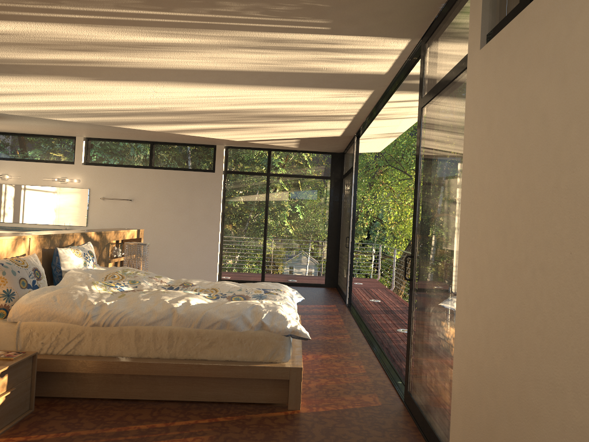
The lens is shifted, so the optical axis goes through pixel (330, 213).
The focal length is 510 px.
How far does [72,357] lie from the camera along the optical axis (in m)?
3.16

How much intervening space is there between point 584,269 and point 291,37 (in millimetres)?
2428

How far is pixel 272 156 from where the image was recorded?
9306 mm

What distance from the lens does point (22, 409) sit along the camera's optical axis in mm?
2879

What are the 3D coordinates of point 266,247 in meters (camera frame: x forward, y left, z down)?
(9.27, 1.16, 0.62)

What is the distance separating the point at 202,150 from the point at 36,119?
442cm

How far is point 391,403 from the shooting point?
3420 millimetres

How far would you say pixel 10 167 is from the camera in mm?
8898

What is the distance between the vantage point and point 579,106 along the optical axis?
140 centimetres

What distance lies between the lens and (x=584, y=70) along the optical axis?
1.38 m

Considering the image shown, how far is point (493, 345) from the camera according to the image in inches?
74.9

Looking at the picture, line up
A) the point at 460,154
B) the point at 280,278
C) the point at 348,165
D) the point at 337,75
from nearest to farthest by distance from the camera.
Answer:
the point at 460,154 < the point at 337,75 < the point at 348,165 < the point at 280,278

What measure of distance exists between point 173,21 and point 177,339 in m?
1.92

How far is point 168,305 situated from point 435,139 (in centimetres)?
202

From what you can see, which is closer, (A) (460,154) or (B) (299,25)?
(A) (460,154)

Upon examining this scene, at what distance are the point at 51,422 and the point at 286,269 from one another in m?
6.51

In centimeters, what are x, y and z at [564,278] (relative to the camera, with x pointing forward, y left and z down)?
(143, -66, 18)

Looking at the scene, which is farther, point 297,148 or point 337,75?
point 297,148

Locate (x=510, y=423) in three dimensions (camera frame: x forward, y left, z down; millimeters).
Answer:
(1725, -611, 712)

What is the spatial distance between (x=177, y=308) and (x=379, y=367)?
182 cm

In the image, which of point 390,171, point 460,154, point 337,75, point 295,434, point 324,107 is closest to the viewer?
point 460,154

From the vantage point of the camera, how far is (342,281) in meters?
8.26

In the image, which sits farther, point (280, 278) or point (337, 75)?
point (280, 278)
